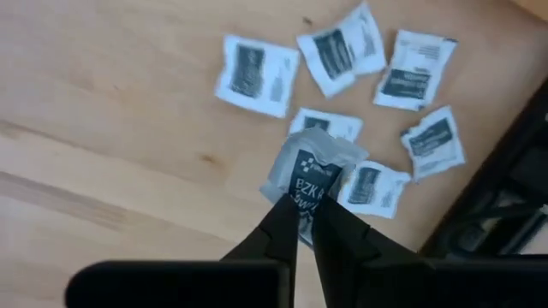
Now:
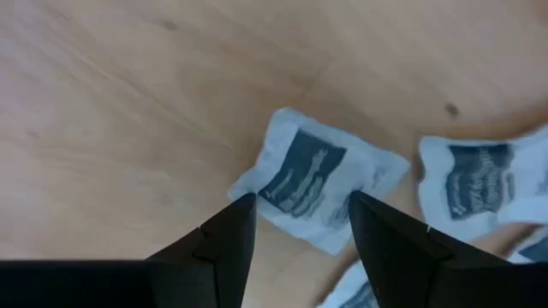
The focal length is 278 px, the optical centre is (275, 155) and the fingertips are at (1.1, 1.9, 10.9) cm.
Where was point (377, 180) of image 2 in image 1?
[287, 66]
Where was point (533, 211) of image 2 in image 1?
[373, 64]
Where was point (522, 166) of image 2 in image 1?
[352, 39]
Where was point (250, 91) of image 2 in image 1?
[206, 31]
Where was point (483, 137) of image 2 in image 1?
[324, 27]
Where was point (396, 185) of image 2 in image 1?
[296, 66]
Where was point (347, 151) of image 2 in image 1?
[265, 51]
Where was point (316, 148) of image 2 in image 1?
[248, 52]
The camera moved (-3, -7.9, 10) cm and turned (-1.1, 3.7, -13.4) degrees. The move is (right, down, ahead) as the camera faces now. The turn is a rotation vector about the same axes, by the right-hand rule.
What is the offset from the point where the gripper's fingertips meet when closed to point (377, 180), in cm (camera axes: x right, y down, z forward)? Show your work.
Same point in image 1: (287, 66)
Lens distortion: small
With the camera's turn undone = (287, 66) rotated by (1.1, -3.7, 13.4) degrees = (290, 64)
Parallax in y = 64 - 180 = -116 px
Pixels from centre = 64 - 155 = -91 px
Depth = (focal length * move down - pixels from centre * move ahead) / parallax = (278 * (-7.9) - (-91) * 10) / (-116) = (-2196.2 - (-910)) / (-116) = -1286.2 / (-116) = 11.1 cm
Right of the camera = (x - centre x) * depth / focal length = (377 - 275) * 11.1 / 278 = 4.1 cm
Down from the camera = (y - centre y) * depth / focal length = (180 - 155) * 11.1 / 278 = 1.0 cm
Offset = (right, down, depth) - fingertips = (4.1, 1.0, 11.1) - (1.1, 1.9, 10.9) = (3.0, -0.9, 0.2) cm
Between the fingers? maybe
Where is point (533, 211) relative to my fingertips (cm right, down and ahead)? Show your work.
Same point in image 1: (373, 64)
Lens distortion: small
With the camera's turn undone = (373, 64) rotated by (1.1, -3.7, 13.4) degrees = (372, 83)
Parallax in x = 372 - 533 = -161 px
Pixels from centre = 372 - 275 = 97 px
Depth = (focal length * move right - pixels from centre * move ahead) / parallax = (278 * (-3) - 97 * 10) / (-161) = (-834 - 970) / (-161) = -1804 / (-161) = 11.2 cm
Right of the camera = (x - centre x) * depth / focal length = (533 - 275) * 11.2 / 278 = 10.4 cm
Down from the camera = (y - centre y) * depth / focal length = (211 - 155) * 11.2 / 278 = 2.3 cm
Offset = (right, down, depth) - fingertips = (10.4, 2.3, 11.2) - (1.1, 1.9, 10.9) = (9.3, 0.4, 0.3) cm
Between the fingers? no
